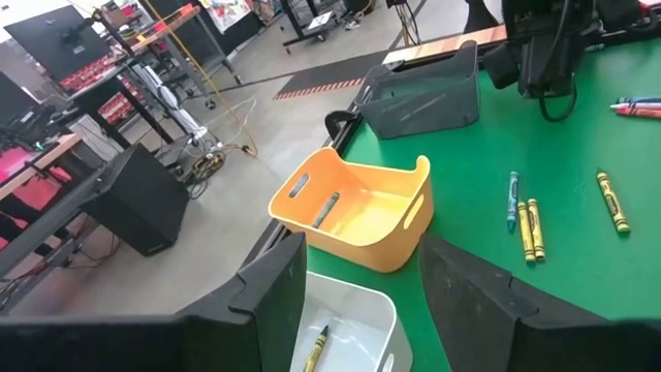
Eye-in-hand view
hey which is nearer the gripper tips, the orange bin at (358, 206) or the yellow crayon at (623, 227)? the yellow crayon
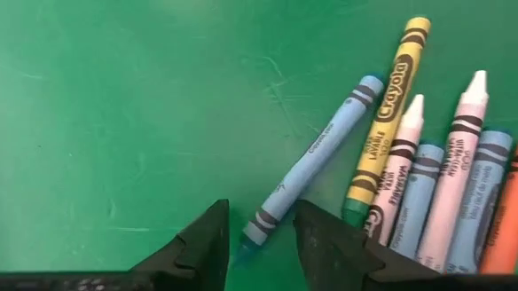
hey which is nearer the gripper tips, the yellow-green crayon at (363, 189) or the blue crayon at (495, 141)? the yellow-green crayon
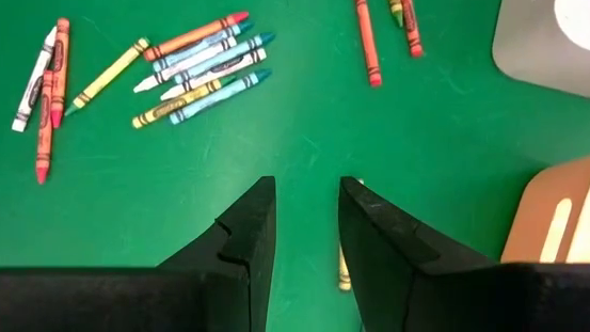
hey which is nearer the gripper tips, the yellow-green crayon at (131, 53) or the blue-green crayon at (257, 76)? the blue-green crayon
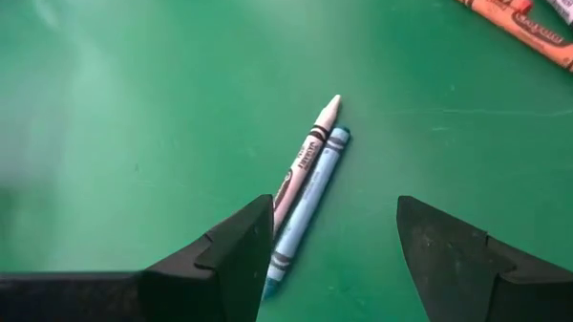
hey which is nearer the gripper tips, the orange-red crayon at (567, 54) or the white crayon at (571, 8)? the orange-red crayon
